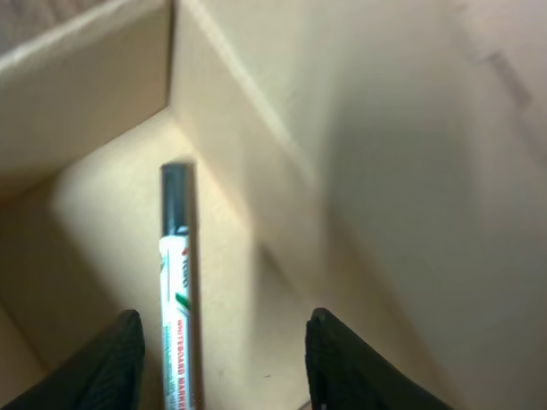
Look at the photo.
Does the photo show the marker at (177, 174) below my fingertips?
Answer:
No.
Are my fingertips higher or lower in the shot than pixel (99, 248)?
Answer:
Lower.
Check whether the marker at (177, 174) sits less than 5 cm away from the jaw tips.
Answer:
No.
